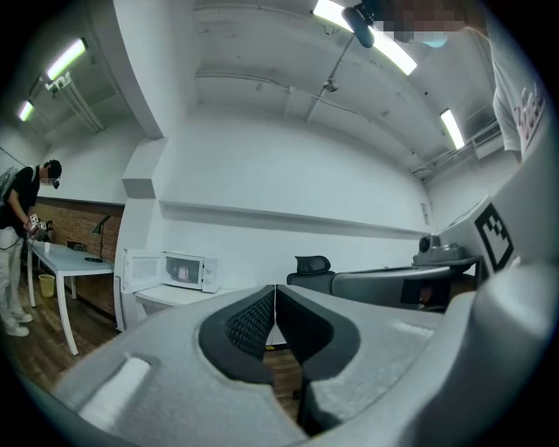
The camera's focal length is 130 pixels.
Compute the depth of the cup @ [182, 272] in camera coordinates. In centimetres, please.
84.0 centimetres

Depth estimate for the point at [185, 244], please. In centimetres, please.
113.1 centimetres

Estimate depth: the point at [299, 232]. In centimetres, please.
144.7 centimetres

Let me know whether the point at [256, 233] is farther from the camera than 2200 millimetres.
No

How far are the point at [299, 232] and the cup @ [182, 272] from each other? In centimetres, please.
117.4 centimetres

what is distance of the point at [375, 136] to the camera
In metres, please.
1.909 metres

